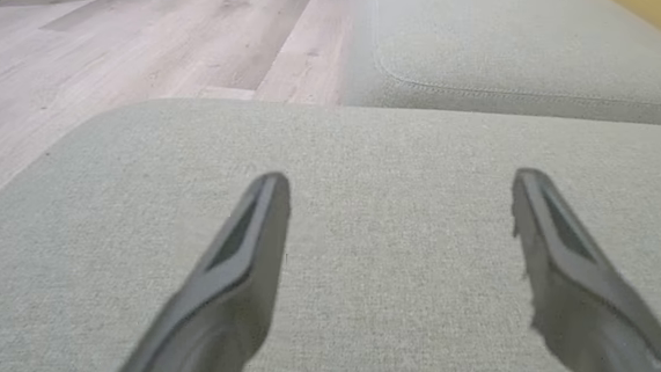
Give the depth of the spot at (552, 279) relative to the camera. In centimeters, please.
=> 8.0
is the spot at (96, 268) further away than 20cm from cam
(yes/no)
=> yes
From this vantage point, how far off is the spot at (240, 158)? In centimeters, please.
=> 43.2
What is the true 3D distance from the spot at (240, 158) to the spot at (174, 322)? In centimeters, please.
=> 36.0
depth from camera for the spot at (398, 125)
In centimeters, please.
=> 49.1
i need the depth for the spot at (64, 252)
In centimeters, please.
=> 34.4
